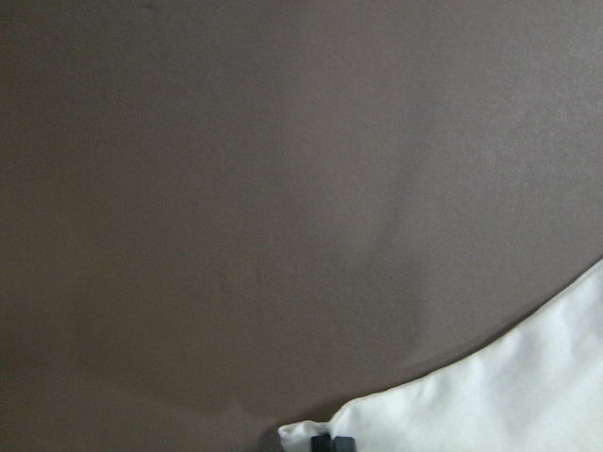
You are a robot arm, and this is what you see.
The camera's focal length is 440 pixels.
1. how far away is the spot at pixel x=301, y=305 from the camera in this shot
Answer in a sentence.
It's 165 millimetres away.
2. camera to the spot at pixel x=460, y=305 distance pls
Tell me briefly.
Estimated at 169 millimetres.
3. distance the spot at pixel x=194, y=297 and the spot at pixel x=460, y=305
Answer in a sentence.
It's about 101 millimetres.
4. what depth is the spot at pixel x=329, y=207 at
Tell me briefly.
Close to 168 millimetres.
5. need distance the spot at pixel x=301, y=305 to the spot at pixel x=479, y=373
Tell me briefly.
approx 70 millimetres
